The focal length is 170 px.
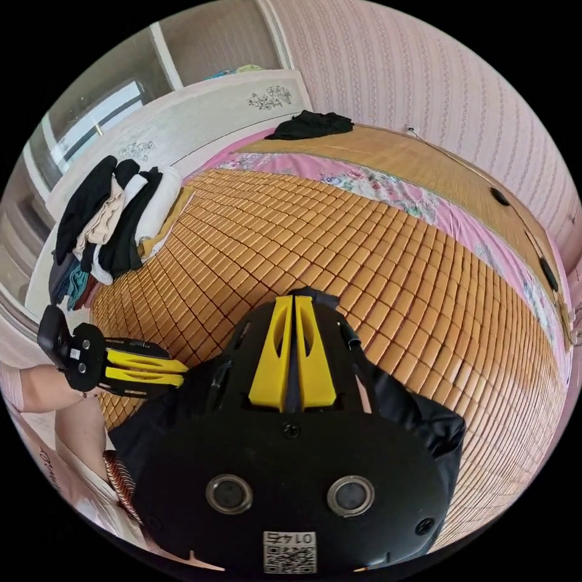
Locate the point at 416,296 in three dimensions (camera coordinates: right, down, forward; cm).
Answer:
(17.9, -0.3, 20.7)

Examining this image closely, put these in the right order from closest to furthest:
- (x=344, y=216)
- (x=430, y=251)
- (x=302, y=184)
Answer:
1. (x=430, y=251)
2. (x=344, y=216)
3. (x=302, y=184)

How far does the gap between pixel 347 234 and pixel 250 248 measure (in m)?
0.175

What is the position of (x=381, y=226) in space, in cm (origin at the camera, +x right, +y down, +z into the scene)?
(16.6, -13.3, 27.6)

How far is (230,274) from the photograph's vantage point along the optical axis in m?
0.274

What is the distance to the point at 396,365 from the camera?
0.574ft

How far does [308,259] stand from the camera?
265 mm

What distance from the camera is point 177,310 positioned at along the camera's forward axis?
10.32 inches

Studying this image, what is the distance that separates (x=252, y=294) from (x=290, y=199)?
0.248 meters

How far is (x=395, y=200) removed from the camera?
307mm

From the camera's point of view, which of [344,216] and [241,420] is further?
[344,216]

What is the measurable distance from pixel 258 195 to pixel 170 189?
0.866 ft

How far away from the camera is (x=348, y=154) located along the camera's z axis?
0.458 meters

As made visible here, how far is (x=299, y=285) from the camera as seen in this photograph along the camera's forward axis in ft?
0.811

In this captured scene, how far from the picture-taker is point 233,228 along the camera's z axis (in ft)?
1.087

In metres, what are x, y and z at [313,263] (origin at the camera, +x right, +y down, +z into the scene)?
(0.032, -0.054, 0.261)

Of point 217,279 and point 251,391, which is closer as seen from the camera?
point 251,391

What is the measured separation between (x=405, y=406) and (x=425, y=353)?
7.2 cm

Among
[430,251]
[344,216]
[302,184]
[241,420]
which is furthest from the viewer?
[302,184]

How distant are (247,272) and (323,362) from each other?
22.9 centimetres

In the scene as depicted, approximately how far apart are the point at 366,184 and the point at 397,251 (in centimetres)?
23.4

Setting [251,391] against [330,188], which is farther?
[330,188]

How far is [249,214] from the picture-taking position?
34.5 centimetres
